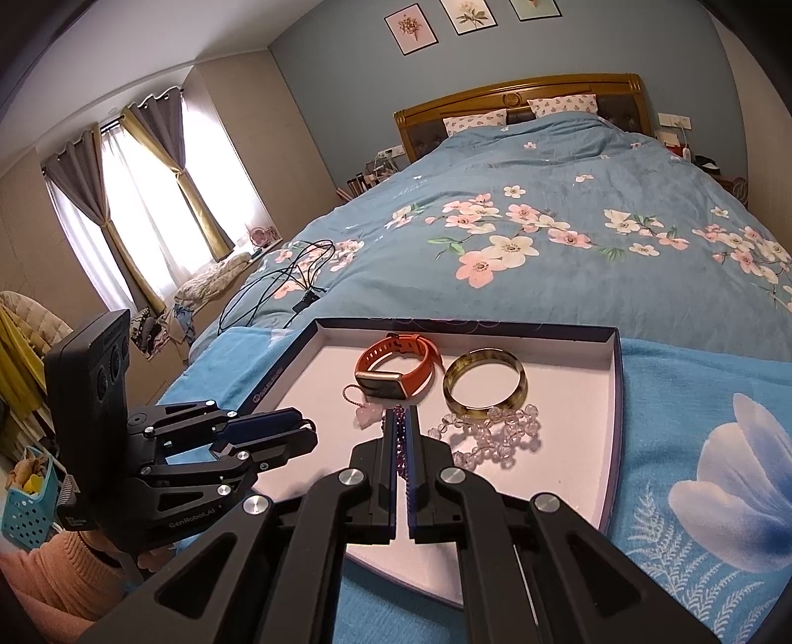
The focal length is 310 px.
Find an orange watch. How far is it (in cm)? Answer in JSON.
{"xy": [391, 385], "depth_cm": 23.0}
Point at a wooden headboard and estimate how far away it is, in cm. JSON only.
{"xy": [424, 117], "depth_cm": 174.6}
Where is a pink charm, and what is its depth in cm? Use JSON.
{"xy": [370, 412], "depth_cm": 23.6}
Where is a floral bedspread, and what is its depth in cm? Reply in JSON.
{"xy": [568, 218], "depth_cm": 55.8}
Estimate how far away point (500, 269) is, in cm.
43.2
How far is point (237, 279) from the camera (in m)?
2.047
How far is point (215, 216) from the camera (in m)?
2.067
